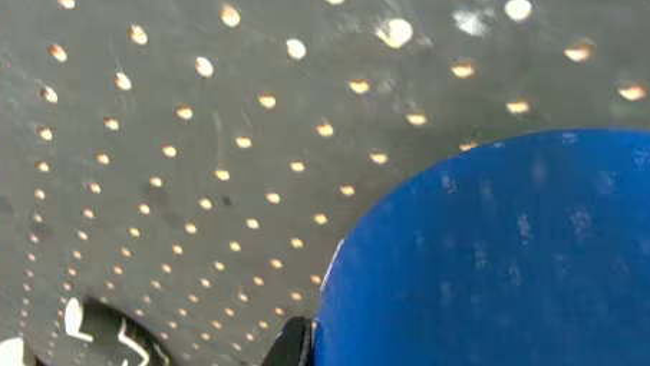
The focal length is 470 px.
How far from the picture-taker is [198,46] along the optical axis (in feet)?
0.38

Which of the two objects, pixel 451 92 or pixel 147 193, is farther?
pixel 147 193

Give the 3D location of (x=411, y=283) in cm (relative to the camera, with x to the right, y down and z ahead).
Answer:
(1.3, 1.5, 6.8)

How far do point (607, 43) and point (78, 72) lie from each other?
13.1 cm

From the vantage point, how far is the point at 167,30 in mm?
114

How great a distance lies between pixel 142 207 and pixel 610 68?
0.497 feet

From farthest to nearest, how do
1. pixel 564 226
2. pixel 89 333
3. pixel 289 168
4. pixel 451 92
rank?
pixel 89 333 > pixel 289 168 > pixel 451 92 > pixel 564 226

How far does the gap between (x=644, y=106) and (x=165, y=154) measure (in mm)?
132

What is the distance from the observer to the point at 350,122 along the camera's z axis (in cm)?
12.7

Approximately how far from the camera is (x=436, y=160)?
133 millimetres

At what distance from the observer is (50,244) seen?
0.20 metres

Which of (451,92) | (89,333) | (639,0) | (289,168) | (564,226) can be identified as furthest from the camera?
(89,333)

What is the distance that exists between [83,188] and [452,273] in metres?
0.14

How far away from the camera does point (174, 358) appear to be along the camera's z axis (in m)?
0.28

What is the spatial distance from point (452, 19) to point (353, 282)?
6.2 cm

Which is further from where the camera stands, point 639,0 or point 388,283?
point 639,0

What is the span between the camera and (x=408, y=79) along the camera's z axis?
11.5cm

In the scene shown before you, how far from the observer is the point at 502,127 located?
12.1 centimetres

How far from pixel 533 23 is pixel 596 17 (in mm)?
12

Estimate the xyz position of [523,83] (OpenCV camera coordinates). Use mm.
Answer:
(47, -24, 111)

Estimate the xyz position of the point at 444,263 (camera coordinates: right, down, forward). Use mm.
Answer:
(17, 12, 68)

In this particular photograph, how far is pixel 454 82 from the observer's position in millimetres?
113

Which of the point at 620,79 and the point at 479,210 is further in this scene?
the point at 620,79
